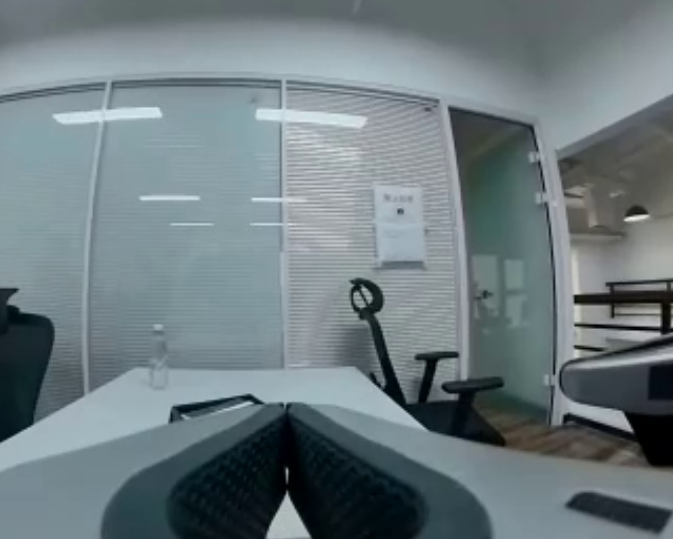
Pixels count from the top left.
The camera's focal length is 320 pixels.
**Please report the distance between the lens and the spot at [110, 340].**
~1.409 meters

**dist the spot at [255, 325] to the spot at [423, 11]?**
~2.647 meters

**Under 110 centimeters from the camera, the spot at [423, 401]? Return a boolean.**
false

